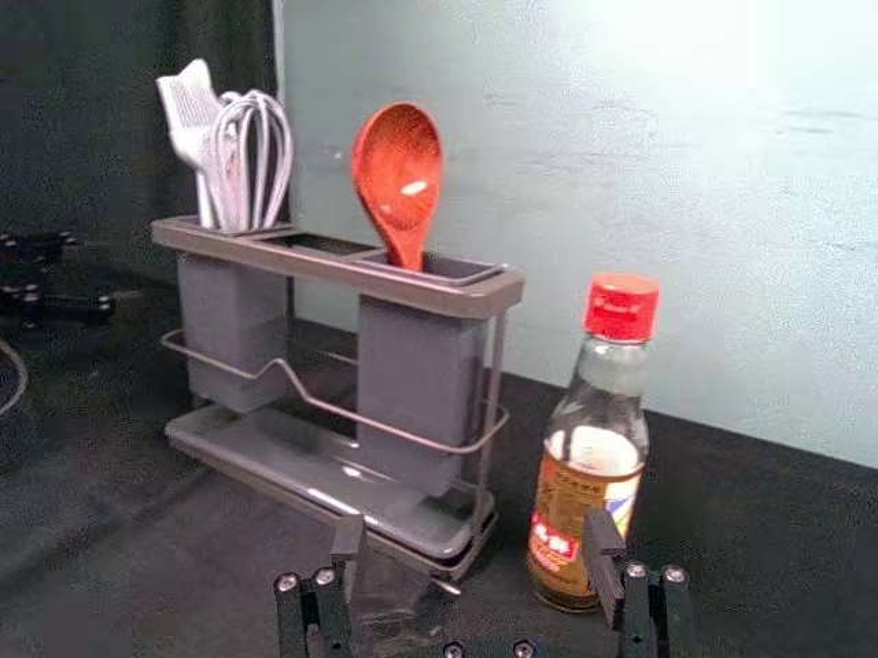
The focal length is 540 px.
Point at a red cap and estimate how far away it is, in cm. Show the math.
Location: (623, 300)
Edges: (589, 302), (654, 312)
Apparent size = sqrt((654 - 589)^2 + (312 - 302)^2) = 66 px
Physical size ≈ 2.7 cm
Depth = focal length * physical size / apparent size = 540 * 2.7 / 66 = 22.1 cm
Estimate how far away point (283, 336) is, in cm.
37.1
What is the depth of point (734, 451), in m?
0.44
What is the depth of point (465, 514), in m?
0.32
